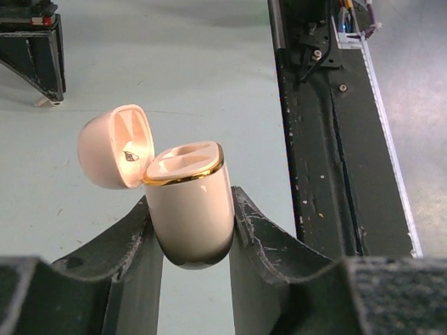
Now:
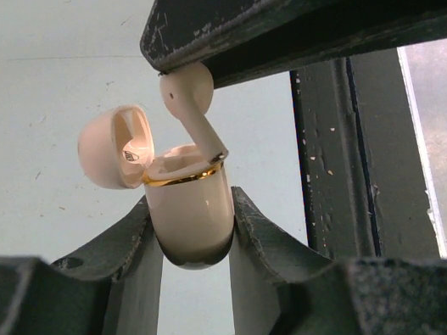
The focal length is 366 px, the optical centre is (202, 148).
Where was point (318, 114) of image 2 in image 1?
[309, 164]
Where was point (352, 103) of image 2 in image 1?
[339, 154]
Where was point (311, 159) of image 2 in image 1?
[303, 202]
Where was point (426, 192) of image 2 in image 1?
[408, 235]
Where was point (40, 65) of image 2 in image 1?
[67, 117]
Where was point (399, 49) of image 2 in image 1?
[380, 108]
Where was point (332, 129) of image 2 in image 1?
[321, 176]
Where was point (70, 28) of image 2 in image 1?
[94, 86]
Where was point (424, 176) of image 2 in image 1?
[406, 220]
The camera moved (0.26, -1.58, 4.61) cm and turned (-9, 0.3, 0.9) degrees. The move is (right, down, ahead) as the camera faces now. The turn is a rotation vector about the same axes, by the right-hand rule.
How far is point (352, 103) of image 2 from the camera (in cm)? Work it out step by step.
In image 1: (339, 154)
Lens distortion: small
Corrected for the turn = (339, 154) rotated by (9, -0.3, -0.9) degrees = (338, 94)
Shift in x = 338 - 352 = -14 px
Pixels from centre = 338 - 202 = 136 px
Depth = (focal length * move right - pixels from centre * move ahead) / shift = (366 * 0.26 - 136 * 4.61) / (-14) = (95.16 - 626.96) / (-14) = -531.8 / (-14) = 38.0 cm
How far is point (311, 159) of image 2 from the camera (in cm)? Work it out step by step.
In image 1: (303, 202)
Lens distortion: small
Corrected for the turn = (303, 202) rotated by (9, -0.3, -0.9) degrees = (300, 143)
Shift in y = 143 - 159 = -16 px
Pixels from centre = 143 - 148 = -5 px
Depth = (focal length * move down - pixels from centre * move ahead) / shift = (366 * (-1.58) - (-5) * 4.61) / (-16) = (-578.28 - (-23.05)) / (-16) = -555.23 / (-16) = 34.7 cm
